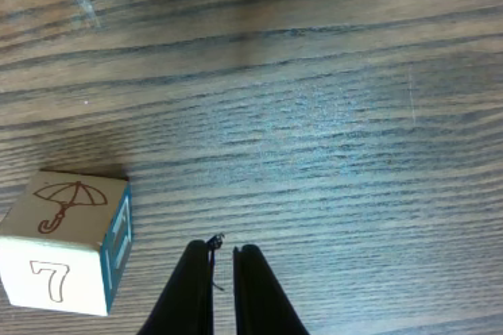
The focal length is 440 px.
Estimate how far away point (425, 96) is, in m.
0.12
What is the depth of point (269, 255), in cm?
15.6
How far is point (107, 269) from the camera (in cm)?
12.6
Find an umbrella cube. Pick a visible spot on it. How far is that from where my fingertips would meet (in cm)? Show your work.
Where the fingertips would meet: at (235, 266), depth ~ 9.5 cm
Umbrella cube: at (62, 239), depth ~ 11.8 cm
Forward = object depth - fingertip depth = 11.8 - 9.5 = 2.3 cm
Right of the fingertips ~ -4.7 cm
Down from the fingertips ~ 0.2 cm
Total distance = sqrt(forward**2 + right**2 + down**2) = sqrt(2.3**2 + (-4.7)**2 + 0.2**2) = 5.2 cm
